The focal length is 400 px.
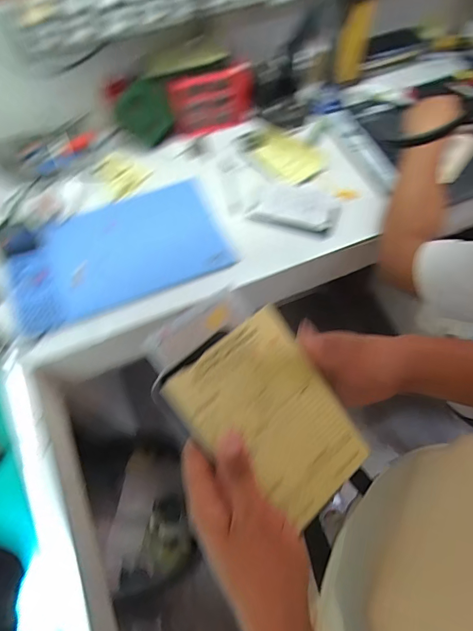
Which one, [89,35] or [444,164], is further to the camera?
[444,164]

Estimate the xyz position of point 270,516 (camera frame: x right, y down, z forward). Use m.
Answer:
(0.022, 0.130, 0.255)

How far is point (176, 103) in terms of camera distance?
2.432 feet

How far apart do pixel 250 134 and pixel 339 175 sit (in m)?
0.206

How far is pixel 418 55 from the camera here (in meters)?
0.912

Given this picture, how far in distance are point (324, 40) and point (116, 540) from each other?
1.111 m

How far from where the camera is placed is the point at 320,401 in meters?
0.325

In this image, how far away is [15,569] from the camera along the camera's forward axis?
281 mm

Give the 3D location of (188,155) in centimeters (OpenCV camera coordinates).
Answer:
(-9.5, -32.1, 80.0)

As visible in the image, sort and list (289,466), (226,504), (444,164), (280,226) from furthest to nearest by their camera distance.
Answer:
(444,164), (280,226), (289,466), (226,504)

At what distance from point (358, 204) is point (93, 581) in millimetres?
781

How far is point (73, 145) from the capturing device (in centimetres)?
74.3

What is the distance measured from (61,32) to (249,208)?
384 mm

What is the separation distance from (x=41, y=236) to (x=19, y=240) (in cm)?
3.6

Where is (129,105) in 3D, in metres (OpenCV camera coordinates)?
(-0.199, -0.391, 0.743)

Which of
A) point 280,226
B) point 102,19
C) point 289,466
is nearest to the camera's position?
point 289,466

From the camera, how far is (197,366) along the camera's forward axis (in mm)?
293

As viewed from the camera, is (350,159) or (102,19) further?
(350,159)

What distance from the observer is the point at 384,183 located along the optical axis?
785 millimetres

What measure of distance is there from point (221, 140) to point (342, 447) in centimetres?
69.6

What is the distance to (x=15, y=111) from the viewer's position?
2.279ft

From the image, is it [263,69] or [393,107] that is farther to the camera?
[393,107]

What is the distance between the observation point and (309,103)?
2.779 ft
